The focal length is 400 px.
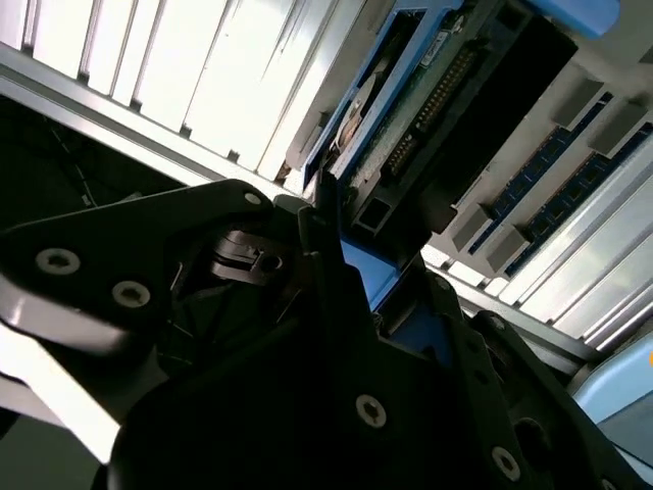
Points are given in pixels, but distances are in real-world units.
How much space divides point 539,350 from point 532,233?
149mm

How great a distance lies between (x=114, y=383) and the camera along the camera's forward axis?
0.065 meters

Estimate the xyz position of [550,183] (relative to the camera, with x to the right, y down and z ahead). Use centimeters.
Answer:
(16.8, -4.5, 29.9)

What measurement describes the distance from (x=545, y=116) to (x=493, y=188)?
0.194ft

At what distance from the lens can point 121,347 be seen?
0.211 ft

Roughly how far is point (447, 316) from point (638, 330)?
36.8 centimetres

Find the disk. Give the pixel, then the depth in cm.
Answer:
(408,112), 12.9 cm

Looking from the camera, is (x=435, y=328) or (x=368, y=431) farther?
(x=435, y=328)

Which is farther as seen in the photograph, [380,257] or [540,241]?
[540,241]

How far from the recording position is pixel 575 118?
0.260 meters

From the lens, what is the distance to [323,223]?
4.57 inches

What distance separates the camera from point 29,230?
0.069 m

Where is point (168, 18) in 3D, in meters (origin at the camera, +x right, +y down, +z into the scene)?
(-0.106, -0.152, 0.270)

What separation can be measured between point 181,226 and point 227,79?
232 mm

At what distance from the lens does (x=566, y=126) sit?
26.3 centimetres

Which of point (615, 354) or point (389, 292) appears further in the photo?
point (615, 354)

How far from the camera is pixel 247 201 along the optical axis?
10.8 centimetres

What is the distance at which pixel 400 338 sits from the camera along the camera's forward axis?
4.75 inches
